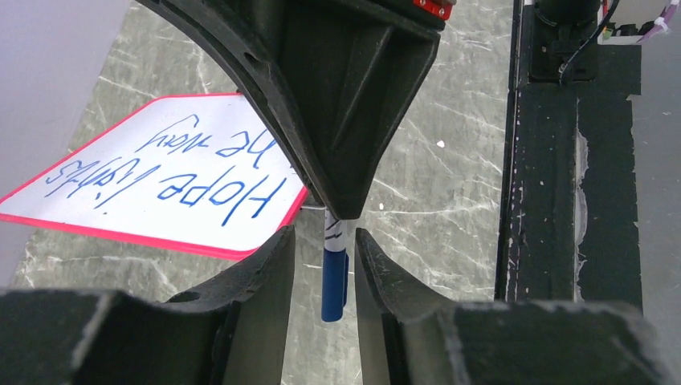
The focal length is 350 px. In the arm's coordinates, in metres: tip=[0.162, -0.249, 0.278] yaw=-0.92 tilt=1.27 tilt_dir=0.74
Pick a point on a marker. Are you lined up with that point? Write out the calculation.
Marker: pixel (336, 260)
Going straight down, the gripper lands at: (334, 242)
Error right in the image ≈ 0.000 m
Error up in the image ≈ -0.007 m
Image right, in the arm's axes = (cos(yaw), sin(yaw)) = (cos(-0.92), sin(-0.92)) = (0.606, -0.796)
Image up, in the arm's axes = (-sin(yaw), cos(yaw)) = (0.796, 0.606)
Move = error right × image right + error up × image up = 0.000 × (0.606, -0.796) + (-0.007) × (0.796, 0.606) = (-0.006, -0.004) m
Target = tip + move = (0.162, -0.249) + (-0.006, -0.004) = (0.156, -0.253) m
Length of the move = √((-0.006)² + (-0.004)²) = 0.007 m
Lined up (within 0.02 m)? 0.007 < 0.02, so yes
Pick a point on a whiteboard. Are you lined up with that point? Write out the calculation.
Whiteboard: pixel (183, 184)
Going straight down, the gripper lands at: (334, 242)
Error right in the image ≈ -0.188 m
Error up in the image ≈ 0.093 m
Image right, in the arm's axes = (cos(yaw), sin(yaw)) = (cos(-0.92), sin(-0.92)) = (0.606, -0.796)
Image up, in the arm's axes = (-sin(yaw), cos(yaw)) = (0.796, 0.606)
Move = error right × image right + error up × image up = -0.188 × (0.606, -0.796) + 0.093 × (0.796, 0.606) = (-0.040, 0.206) m
Target = tip + move = (0.162, -0.249) + (-0.040, 0.206) = (0.122, -0.043) m
Length of the move = √((-0.040)² + 0.206²) = 0.210 m
Lined up (within 0.02 m)? 0.210 ≥ 0.02, so no
